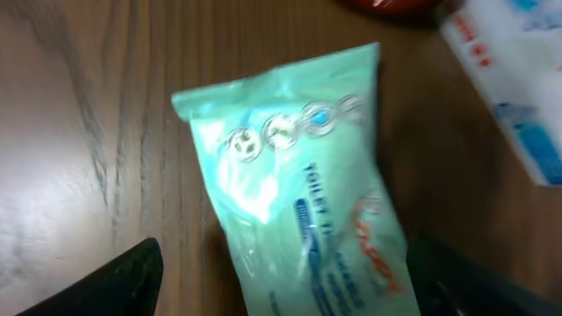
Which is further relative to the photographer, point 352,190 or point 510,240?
point 510,240

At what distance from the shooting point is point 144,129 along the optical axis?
125mm

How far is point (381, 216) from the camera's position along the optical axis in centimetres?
10.7

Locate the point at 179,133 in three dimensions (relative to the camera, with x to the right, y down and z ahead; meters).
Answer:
(-0.044, -0.010, 0.127)

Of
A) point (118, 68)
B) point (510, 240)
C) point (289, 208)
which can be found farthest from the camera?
point (510, 240)

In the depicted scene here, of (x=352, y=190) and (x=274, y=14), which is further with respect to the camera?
(x=274, y=14)

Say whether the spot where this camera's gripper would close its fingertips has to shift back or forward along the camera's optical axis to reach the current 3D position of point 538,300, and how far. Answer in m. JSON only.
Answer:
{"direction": "back", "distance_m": 0.040}

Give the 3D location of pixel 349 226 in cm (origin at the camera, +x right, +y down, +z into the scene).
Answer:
(2.6, 2.6, 10.4)

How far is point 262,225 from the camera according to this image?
10.7 cm

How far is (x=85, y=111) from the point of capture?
122mm

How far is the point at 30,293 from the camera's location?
11.2 cm

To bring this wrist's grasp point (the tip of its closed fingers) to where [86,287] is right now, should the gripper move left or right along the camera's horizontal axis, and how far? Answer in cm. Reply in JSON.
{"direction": "left", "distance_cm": 4.2}

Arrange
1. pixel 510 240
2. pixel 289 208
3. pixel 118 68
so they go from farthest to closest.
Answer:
pixel 510 240, pixel 118 68, pixel 289 208

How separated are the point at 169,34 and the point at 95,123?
51 mm

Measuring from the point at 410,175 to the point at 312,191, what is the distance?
64 millimetres

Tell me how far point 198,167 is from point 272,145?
3.8 cm

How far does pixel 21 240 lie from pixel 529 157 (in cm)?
23.9

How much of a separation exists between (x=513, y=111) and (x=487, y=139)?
0.057ft

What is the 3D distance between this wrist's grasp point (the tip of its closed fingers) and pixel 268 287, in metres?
0.018

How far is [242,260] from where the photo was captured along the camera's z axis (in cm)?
10.9

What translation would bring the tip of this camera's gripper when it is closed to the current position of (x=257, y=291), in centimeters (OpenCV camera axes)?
(-0.8, 1.6, 1.2)

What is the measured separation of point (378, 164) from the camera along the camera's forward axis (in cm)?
14.0

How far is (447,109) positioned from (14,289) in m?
0.211

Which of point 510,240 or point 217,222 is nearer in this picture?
point 217,222

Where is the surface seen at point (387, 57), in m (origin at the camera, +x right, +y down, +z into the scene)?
(0.056, -0.051, 0.146)

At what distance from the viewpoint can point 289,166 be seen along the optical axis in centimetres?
11.0

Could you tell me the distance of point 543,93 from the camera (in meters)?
0.132
